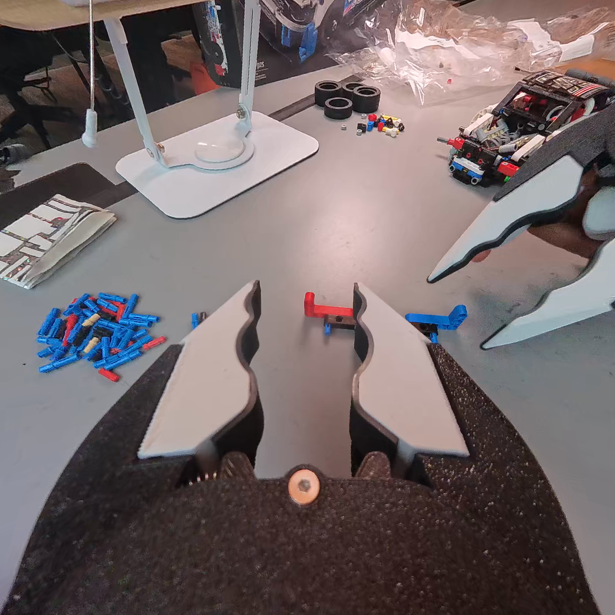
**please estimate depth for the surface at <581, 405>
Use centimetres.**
roughly 17.6 centimetres

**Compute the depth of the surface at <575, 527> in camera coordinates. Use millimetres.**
roughly 141 millimetres

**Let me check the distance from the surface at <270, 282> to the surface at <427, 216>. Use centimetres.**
roughly 18.4 centimetres

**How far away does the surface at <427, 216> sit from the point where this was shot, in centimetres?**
roughly 28.9 centimetres

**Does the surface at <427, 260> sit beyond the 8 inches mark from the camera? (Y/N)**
Y

